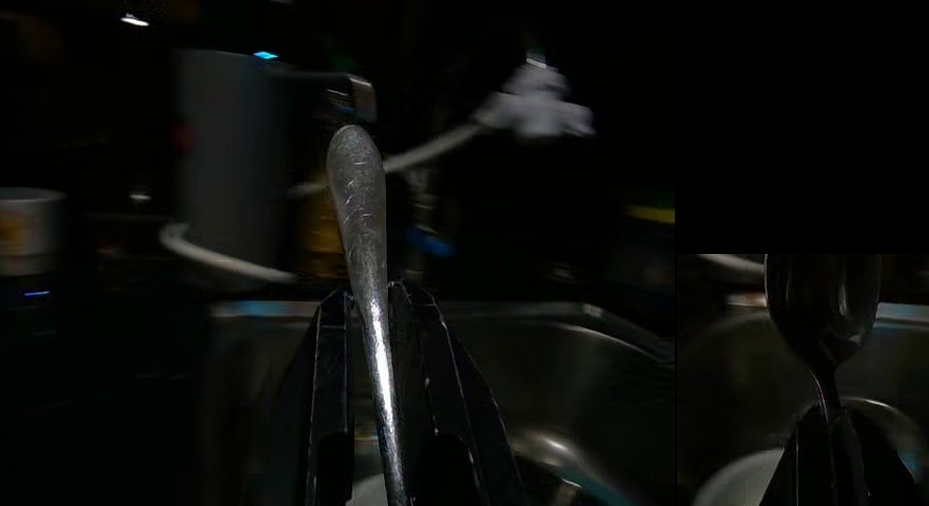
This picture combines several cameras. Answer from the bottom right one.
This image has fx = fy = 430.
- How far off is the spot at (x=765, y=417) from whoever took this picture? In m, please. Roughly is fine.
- about 0.54 m
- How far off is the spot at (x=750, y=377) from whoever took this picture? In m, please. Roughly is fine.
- about 0.52 m
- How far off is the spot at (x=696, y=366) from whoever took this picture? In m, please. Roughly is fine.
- about 0.46 m
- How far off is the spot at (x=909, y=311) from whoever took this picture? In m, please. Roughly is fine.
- about 0.47 m
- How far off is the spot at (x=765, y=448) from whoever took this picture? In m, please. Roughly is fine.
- about 0.53 m
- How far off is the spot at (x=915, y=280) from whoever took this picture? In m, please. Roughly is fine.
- about 0.50 m
